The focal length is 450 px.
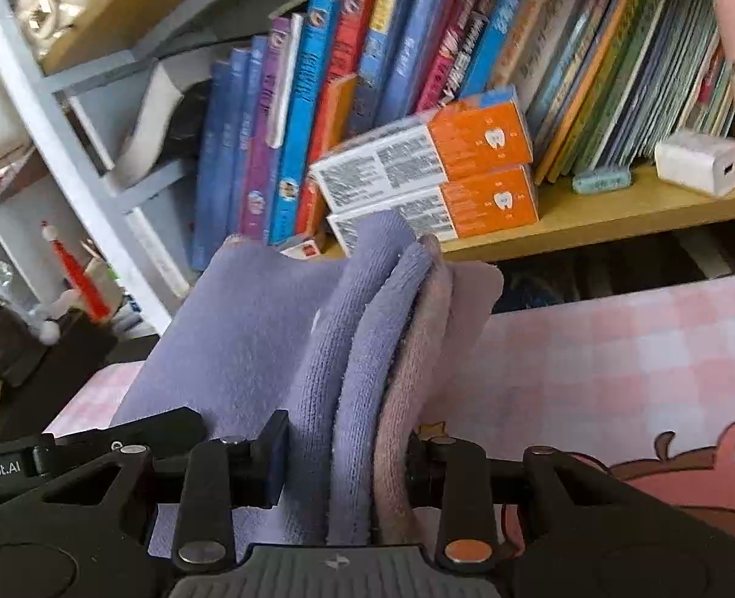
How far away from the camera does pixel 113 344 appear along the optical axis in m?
0.566

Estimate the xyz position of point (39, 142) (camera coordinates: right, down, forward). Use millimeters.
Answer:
(-304, -151, 325)

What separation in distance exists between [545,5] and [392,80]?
0.413ft

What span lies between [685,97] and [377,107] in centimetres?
22.8

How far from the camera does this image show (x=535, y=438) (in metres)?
0.190

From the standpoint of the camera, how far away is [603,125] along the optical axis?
0.264m

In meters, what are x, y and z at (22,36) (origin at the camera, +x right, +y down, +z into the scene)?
(-0.316, -0.253, 0.277)

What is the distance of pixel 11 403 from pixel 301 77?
508 mm

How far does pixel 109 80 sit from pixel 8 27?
0.139 meters

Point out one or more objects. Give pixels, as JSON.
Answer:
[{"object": "garment", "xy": [368, 346]}]

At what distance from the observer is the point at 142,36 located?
37.4 centimetres

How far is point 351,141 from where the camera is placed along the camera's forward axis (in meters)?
0.317

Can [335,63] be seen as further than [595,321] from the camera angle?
Yes

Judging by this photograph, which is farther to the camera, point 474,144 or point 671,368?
point 474,144

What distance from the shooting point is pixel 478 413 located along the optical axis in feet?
0.719

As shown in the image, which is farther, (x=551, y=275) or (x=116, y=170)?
(x=116, y=170)

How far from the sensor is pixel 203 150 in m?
0.394

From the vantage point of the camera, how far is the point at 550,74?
0.261 metres
